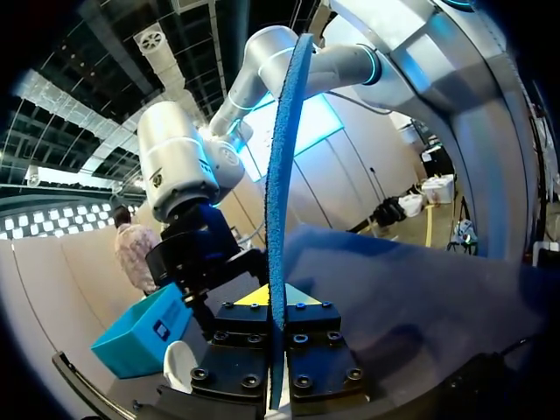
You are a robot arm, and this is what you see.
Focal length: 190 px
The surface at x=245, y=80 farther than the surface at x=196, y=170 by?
Roughly 0.16 meters.
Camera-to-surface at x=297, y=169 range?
Roughly 2.14 meters.
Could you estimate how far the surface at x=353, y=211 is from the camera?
Roughly 2.23 meters.
